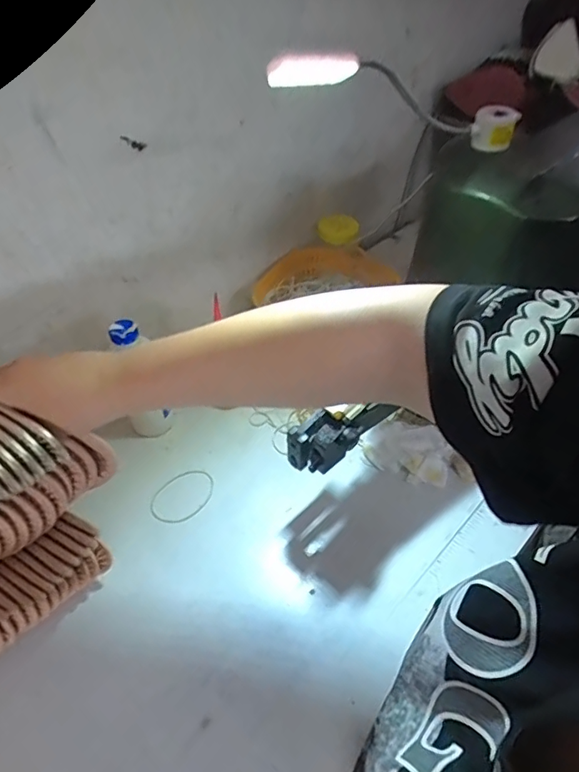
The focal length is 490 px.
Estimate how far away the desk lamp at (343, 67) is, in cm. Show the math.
Endpoints: (272, 59), (513, 132)
Physical size ≈ 22.2 cm
Size in pixels = √((513 - 272)² + (132 - 59)²) = 252 px
Distance from the camera = focal length · physical size / size in pixels = 490 · 22.2 / 252 = 43.2 cm
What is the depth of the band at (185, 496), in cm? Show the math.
Endpoints: (156, 520), (210, 474)
Physical size ≈ 8.9 cm
Size in pixels = √((210 - 156)² + (520 - 474)²) = 71 px
Distance from the camera = focal length · physical size / size in pixels = 490 · 8.9 / 71 = 61.4 cm
